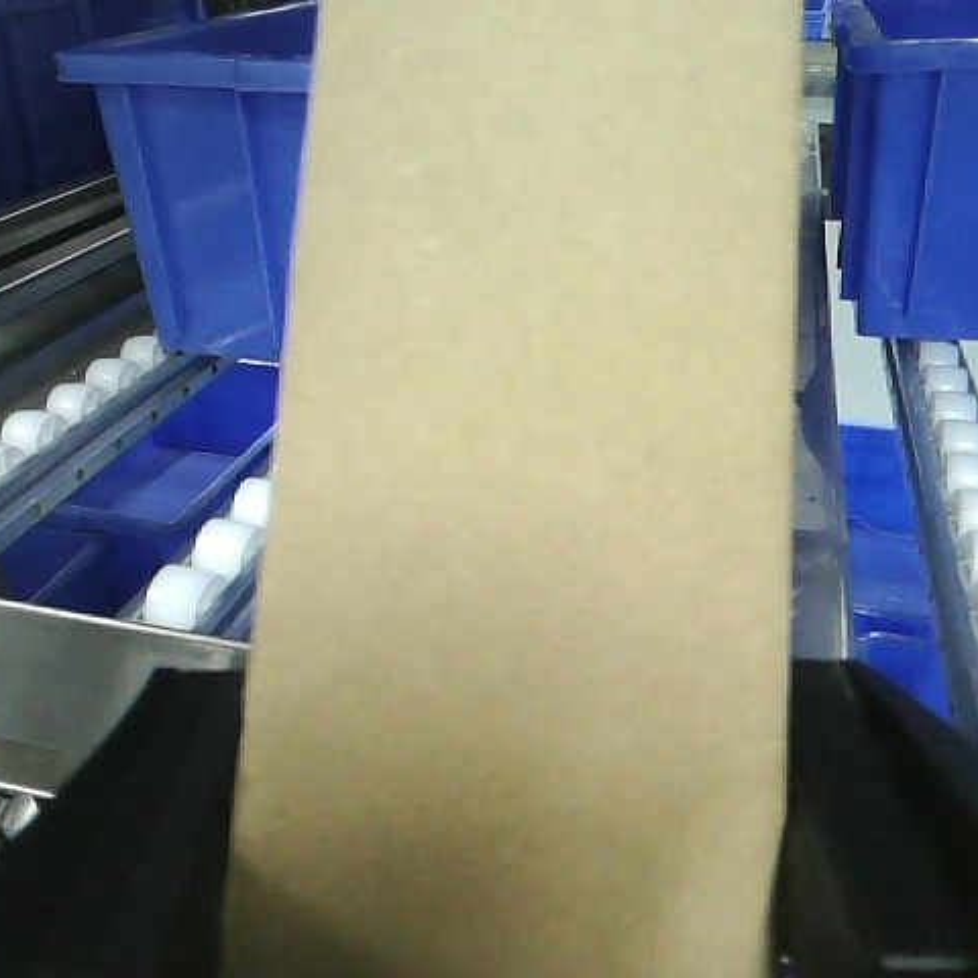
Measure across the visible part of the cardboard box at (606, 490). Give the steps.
Physical size ≈ 4.5 cm
Opposite edges: (276, 483), (791, 495)
Size in the image = √((791 - 276)² + (495 - 483)²) = 515 px
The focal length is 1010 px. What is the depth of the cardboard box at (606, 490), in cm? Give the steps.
Depth = focal length × physical size / size in the image = 1010 × 4.5 / 515 = 8.8 cm
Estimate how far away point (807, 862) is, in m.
0.083
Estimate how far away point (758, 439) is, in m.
0.088
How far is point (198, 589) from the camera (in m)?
0.411
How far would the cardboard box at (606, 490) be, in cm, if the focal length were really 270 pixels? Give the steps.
Depth = focal length × physical size / size in the image = 270 × 4.5 / 515 = 2.4 cm
